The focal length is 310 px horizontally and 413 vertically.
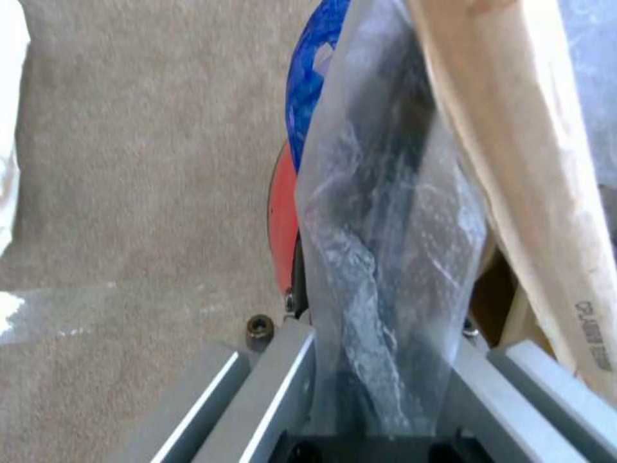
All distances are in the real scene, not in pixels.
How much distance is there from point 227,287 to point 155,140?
0.170 metres

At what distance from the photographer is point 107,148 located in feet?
1.265

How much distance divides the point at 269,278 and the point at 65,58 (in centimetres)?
32.2

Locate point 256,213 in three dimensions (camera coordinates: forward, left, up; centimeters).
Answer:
(42.7, 7.0, 1.8)

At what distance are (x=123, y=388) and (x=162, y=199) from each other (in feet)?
0.570

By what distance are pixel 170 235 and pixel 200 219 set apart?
3.8 cm

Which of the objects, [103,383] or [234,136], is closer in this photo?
[103,383]

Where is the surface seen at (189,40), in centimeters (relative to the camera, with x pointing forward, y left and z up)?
(42.1, 15.9, 19.3)

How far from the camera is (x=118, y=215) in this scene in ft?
1.255

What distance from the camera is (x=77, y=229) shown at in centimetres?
36.6

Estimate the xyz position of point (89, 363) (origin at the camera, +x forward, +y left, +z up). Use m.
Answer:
(0.354, 0.248, -0.112)

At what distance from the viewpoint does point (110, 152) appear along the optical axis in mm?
386

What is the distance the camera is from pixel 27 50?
36.6 cm

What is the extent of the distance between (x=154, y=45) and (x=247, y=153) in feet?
0.525

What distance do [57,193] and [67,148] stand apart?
42 millimetres

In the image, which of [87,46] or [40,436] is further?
[87,46]

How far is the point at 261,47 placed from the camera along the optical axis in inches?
17.79

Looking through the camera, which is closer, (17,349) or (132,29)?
(17,349)

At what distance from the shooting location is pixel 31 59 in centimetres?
36.6

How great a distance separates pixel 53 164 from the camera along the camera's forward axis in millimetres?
364

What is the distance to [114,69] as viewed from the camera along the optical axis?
39.6 cm
